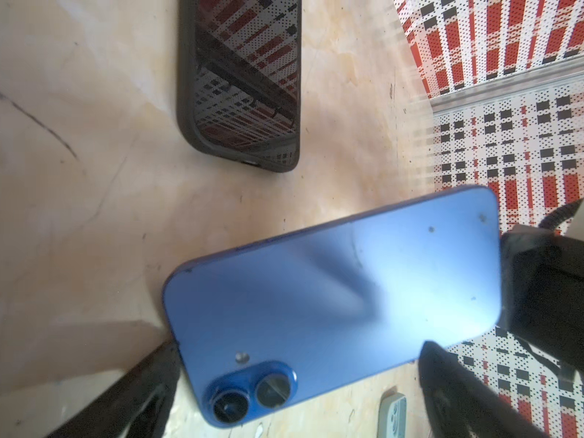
- Does the gap between the lens and the point at (24, 158) exceed 1 inch?
- Yes.
- I'd like to know the distance between the point at (134, 161) and the point at (24, 158). Round it. Spell it out.
- One inch.
- Of the point at (27, 79) and the point at (211, 168), which lies nearer to the camera?
- The point at (27, 79).
- depth of the point at (534, 337) relative to the point at (134, 161), how much more
Round it. Spell it out.
- Two inches.
- Determine the distance from the point at (133, 418) to the point at (103, 32). Round it. Spell it out.
- Four inches.
- Give the depth of the point at (133, 418) relative to the camera. Round it. Spell it out.
- Three inches.
- Camera distance of the point at (103, 32)? Round it. Spell it out.
- Three inches.
